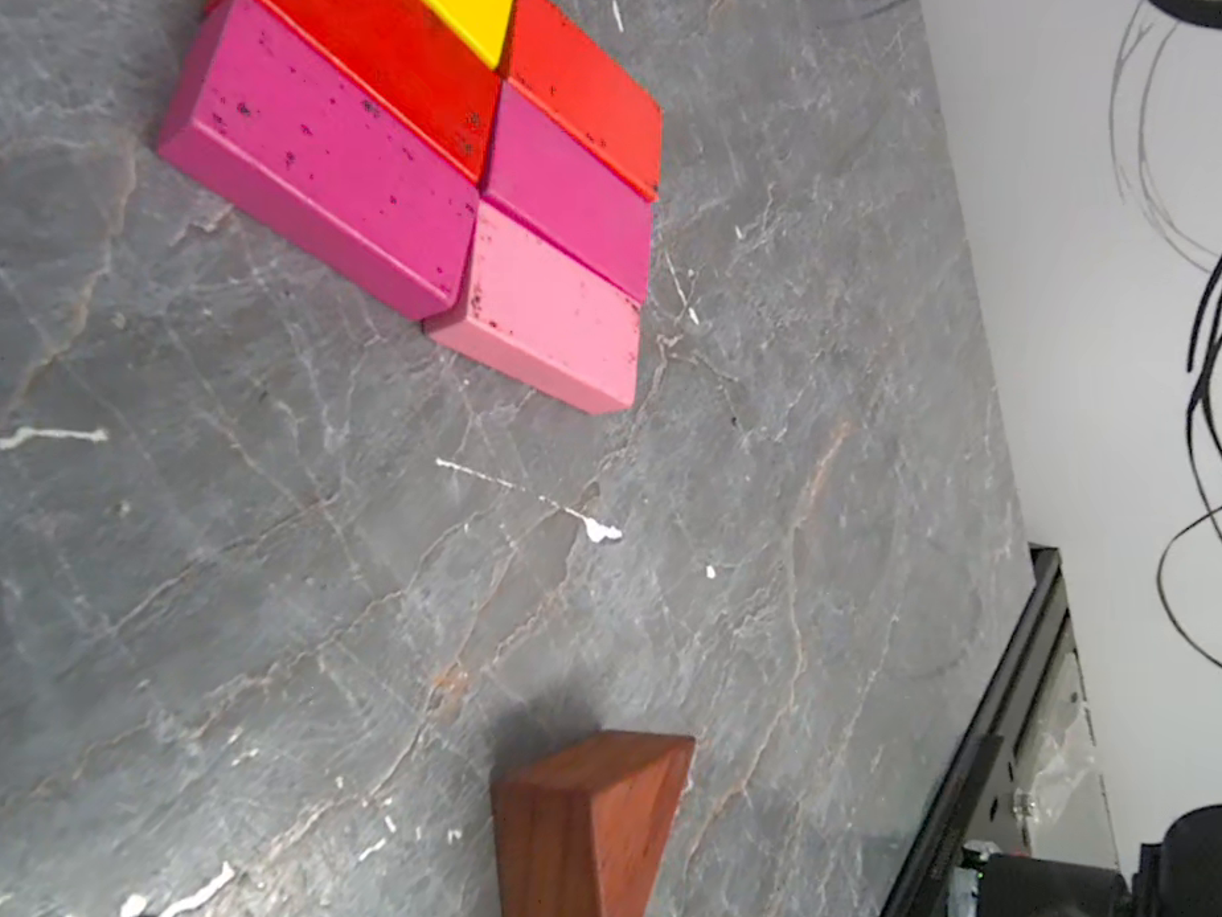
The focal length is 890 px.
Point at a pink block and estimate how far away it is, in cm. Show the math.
Pixel: (273, 129)
Endpoints: (185, 62), (468, 246)
Apparent size = √((468 − 185)² + (246 − 62)²) = 338 px
Actual size ≈ 6.1 cm
Distance from the camera = focal length × actual size ÷ apparent size = 890 × 6.1 ÷ 338 = 16.1 cm
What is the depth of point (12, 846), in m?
0.13
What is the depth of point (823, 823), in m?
0.32
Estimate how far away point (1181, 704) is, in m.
0.61
